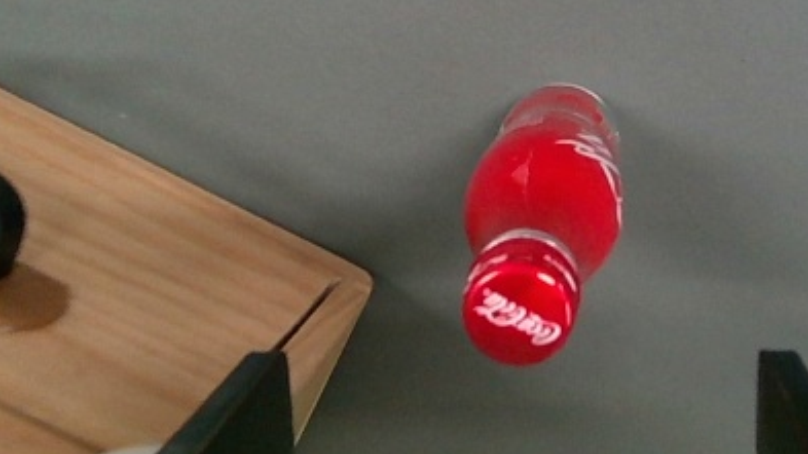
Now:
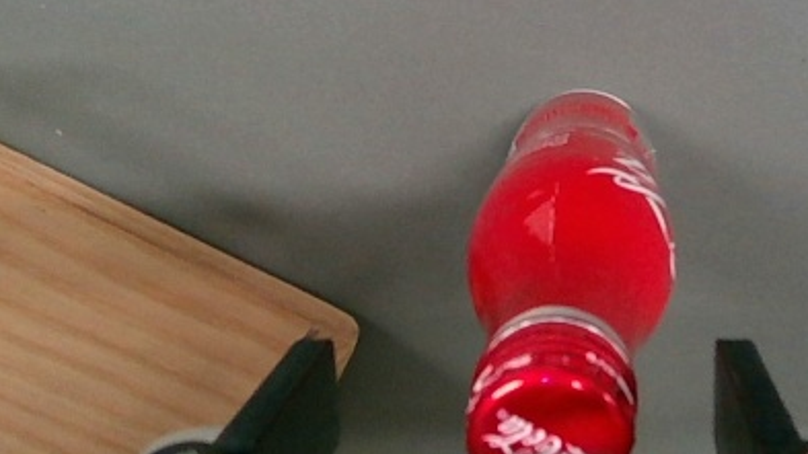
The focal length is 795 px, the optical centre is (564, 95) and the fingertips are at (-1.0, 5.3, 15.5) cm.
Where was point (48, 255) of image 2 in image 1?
[126, 214]
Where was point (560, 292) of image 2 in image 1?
[530, 222]
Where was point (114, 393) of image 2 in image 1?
[189, 316]
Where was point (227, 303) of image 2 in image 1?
[265, 255]
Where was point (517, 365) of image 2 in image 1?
[497, 261]
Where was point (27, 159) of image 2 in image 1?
[94, 136]
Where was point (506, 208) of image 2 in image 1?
[493, 170]
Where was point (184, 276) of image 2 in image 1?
[228, 233]
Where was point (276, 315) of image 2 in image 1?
[305, 267]
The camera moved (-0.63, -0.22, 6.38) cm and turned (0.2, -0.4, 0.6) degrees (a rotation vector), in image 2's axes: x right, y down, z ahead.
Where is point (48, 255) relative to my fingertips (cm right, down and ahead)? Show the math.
Same point in image 1: (126, 214)
Lens distortion: small
With the camera's turn undone = (126, 214) rotated by (-0.2, 0.4, -0.6) degrees = (134, 221)
Parallax in x = 134 - 48 = 86 px
Pixels from centre = 134 - 564 = -430 px
Depth = (focal length * move right - pixels from centre * move ahead) / parallax = (795 * (-0.63) - (-430) * 6.38) / 86 = (-500.85 - (-2743.4)) / 86 = 2242.55 / 86 = 26.1 cm
Right of the camera ≈ -17.2 cm
Down from the camera ≈ 5.3 cm
Offset = (right, down, depth) - fingertips = (-17.2, 5.3, 26.1) - (-1.0, 5.3, 15.5) = (-16.2, 0.0, 10.6) cm
If I closed now, would that point be between the fingertips? no
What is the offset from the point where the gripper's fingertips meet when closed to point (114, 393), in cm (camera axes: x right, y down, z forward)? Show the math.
Same point in image 1: (189, 316)
Lens distortion: small
With the camera's turn undone = (189, 316) rotated by (-0.2, 0.4, -0.6) degrees = (198, 322)
Parallax in x = 198 - 114 = 84 px
Pixels from centre = 198 - 564 = -366 px
Depth = (focal length * move right - pixels from centre * move ahead) / parallax = (795 * (-0.63) - (-366) * 6.38) / 84 = (-500.85 - (-2335.08)) / 84 = 1834.23 / 84 = 21.8 cm
Right of the camera ≈ -12.5 cm
Down from the camera ≈ 8.3 cm
Offset = (right, down, depth) - fingertips = (-12.5, 8.3, 21.8) - (-1.0, 5.3, 15.5) = (-11.5, 3.0, 6.3) cm
If I closed now, would that point be between the fingertips? no
